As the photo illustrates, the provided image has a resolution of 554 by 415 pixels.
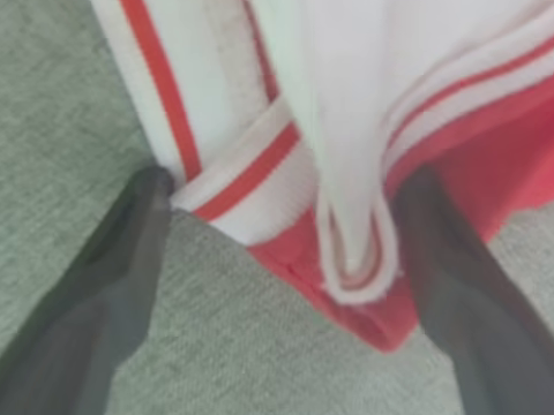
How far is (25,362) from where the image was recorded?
0.231 feet

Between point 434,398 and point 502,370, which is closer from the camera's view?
point 502,370

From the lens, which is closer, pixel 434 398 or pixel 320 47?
pixel 320 47

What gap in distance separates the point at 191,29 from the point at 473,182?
0.178 feet

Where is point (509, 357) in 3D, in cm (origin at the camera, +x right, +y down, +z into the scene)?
(2.7, 1.7, 6.7)

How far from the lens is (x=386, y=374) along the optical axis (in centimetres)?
12.7

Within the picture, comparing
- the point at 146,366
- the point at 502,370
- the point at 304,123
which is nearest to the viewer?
the point at 502,370

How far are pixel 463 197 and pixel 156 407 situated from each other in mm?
75

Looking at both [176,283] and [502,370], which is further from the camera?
[176,283]

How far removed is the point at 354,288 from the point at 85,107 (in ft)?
0.184

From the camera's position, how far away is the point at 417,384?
131 millimetres

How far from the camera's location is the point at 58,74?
84 millimetres

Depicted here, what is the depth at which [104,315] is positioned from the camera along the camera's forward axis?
0.077m

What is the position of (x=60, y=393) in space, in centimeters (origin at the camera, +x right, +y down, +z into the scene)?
(-2.5, 2.1, 7.0)

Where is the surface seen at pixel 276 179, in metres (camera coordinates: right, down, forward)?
(0.000, -0.005, 0.095)

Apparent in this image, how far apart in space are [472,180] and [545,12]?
0.100 feet

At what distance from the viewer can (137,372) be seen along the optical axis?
11.7 centimetres

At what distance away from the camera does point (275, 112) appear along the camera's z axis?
8.9 cm

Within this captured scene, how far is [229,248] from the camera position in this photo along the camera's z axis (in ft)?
0.337

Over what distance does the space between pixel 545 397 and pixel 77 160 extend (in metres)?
0.073

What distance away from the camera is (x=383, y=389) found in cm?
13.0

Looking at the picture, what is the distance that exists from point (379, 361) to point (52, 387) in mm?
74

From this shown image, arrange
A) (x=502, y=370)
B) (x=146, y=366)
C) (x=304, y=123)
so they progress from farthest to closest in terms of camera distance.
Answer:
(x=146, y=366) > (x=304, y=123) > (x=502, y=370)
